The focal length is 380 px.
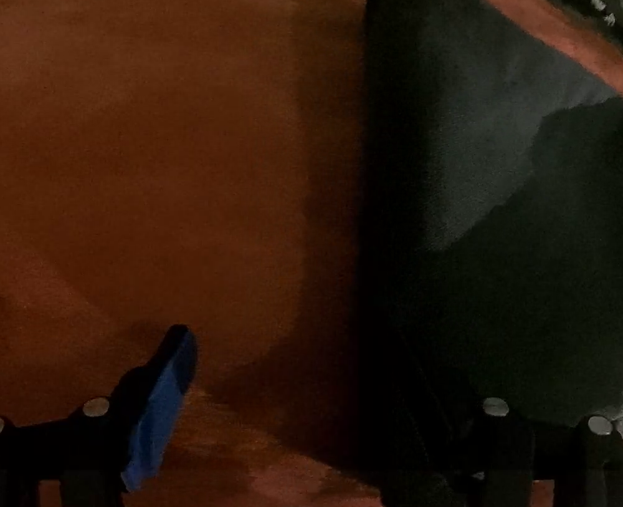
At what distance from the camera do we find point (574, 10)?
47.5 centimetres

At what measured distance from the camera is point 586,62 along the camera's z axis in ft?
1.376

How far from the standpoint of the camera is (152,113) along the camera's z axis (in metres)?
0.163

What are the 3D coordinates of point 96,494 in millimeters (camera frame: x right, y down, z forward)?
(-38, 45, 52)

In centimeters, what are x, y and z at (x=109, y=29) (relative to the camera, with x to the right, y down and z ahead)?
(-11.7, -12.9, 17.3)

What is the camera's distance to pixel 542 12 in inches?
17.31

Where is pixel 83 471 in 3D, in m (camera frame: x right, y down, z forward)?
(-0.044, 0.044, 0.057)

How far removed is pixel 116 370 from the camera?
0.408ft

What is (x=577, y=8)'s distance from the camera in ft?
1.535

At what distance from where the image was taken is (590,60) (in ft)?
1.429

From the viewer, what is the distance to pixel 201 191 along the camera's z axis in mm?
157

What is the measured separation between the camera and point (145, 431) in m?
0.077
